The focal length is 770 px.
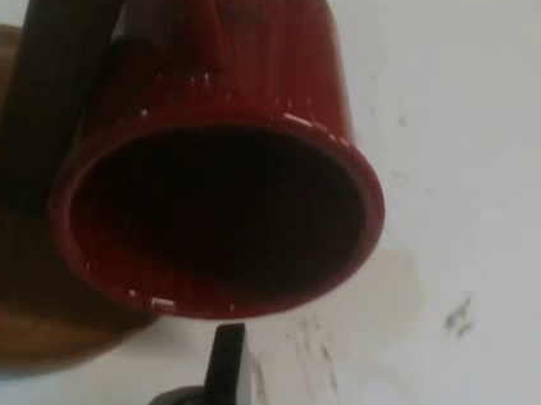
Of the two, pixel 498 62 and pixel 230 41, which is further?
pixel 498 62

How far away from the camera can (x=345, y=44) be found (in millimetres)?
448

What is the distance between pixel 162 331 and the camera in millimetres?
304

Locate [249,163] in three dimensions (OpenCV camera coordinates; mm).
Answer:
(-8, -15, 301)

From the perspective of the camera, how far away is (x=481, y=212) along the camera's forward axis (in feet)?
1.371

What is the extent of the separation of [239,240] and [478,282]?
0.160m

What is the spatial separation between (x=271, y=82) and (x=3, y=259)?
126mm

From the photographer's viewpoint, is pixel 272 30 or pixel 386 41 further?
pixel 386 41

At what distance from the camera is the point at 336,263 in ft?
0.819

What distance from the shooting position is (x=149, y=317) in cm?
28.7

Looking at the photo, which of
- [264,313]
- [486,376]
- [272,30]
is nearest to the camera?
[272,30]

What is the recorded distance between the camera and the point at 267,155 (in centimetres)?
29.9

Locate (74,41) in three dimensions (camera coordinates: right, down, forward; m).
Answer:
(-0.054, -0.045, 0.216)

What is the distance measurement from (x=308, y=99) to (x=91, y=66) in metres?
0.064

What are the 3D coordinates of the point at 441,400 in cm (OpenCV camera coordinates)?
(7.5, 8.7, 34.1)

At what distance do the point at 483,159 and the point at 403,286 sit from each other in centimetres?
11.5

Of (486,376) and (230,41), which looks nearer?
(230,41)

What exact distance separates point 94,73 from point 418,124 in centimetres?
25.0

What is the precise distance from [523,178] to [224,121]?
295 mm

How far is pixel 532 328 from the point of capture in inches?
15.23

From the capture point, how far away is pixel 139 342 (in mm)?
297

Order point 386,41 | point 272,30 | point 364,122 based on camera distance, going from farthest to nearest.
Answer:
point 386,41 → point 364,122 → point 272,30

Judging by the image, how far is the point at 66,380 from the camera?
10.95 inches
